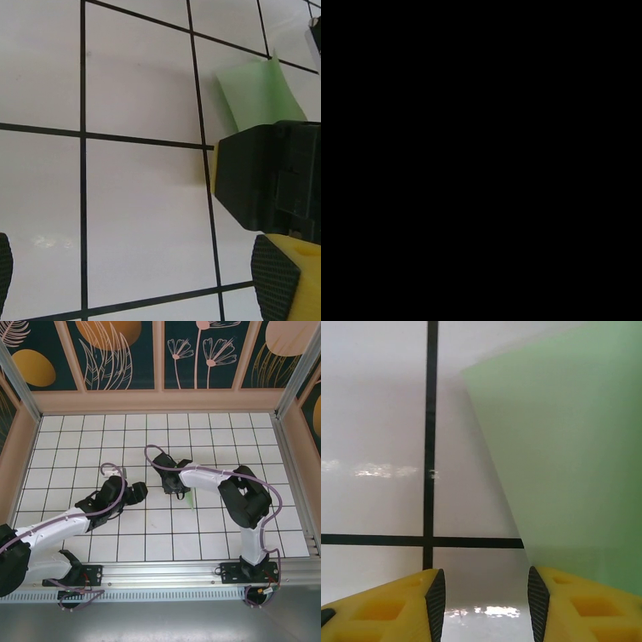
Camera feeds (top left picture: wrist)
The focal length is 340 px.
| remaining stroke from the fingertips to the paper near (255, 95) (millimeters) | 220 |
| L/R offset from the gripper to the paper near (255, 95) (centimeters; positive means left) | -11.4 |
